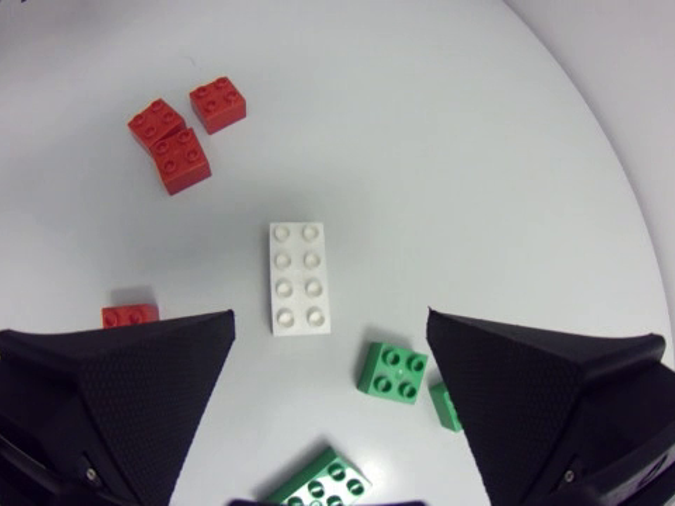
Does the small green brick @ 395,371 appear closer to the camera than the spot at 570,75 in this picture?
yes
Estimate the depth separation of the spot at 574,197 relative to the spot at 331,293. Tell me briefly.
84 mm more distance.
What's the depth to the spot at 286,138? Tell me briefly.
Maybe 217 mm.
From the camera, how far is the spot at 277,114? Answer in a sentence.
I'd estimate 221 mm.
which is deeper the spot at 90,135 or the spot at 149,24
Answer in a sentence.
The spot at 149,24, it's more distant.
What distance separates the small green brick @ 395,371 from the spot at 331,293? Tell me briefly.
approx 62 mm
